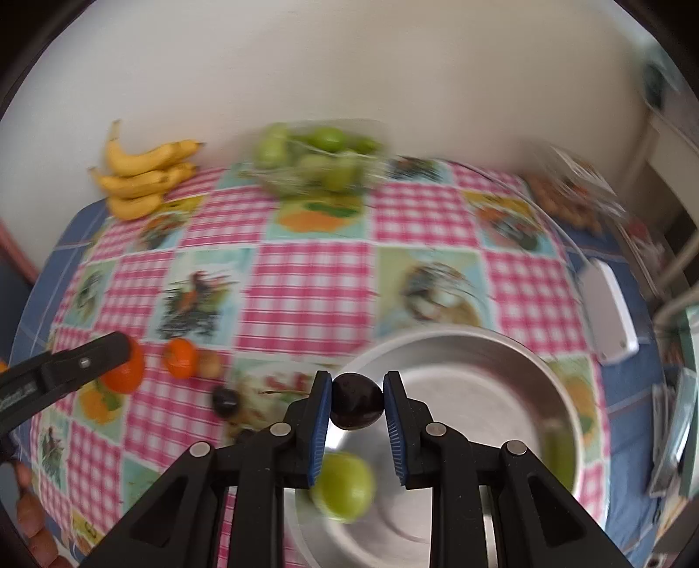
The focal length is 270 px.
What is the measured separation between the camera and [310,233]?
0.943 ft

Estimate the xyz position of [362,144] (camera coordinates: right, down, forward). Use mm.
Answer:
(12, -231, 329)

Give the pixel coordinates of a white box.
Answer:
(609, 315)

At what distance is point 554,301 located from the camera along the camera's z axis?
9.54 inches

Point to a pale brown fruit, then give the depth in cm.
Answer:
[210,364], 19.8 cm

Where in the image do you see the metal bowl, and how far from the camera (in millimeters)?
(502,358), 193 millimeters

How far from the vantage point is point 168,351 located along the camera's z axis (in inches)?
7.48

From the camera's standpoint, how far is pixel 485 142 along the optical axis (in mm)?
334

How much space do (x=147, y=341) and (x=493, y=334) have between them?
0.339 m

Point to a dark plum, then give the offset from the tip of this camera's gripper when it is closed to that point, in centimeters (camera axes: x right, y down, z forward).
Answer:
(355, 401), offset (-0.1, 0.6, -1.3)

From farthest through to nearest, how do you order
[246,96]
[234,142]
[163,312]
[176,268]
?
[234,142] → [246,96] → [176,268] → [163,312]

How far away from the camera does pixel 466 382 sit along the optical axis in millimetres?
204

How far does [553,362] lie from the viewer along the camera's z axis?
210 mm

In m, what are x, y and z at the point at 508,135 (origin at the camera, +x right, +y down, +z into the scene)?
(0.249, -0.279, 0.314)

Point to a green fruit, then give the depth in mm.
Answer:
(345, 492), 142 mm

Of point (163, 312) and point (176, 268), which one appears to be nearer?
point (163, 312)

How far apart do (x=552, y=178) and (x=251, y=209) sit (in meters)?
0.412

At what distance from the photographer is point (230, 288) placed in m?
0.257

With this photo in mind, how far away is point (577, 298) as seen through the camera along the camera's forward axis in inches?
9.61

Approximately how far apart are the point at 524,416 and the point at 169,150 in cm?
57.7

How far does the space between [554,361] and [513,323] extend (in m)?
0.061

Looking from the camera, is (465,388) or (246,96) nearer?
(465,388)
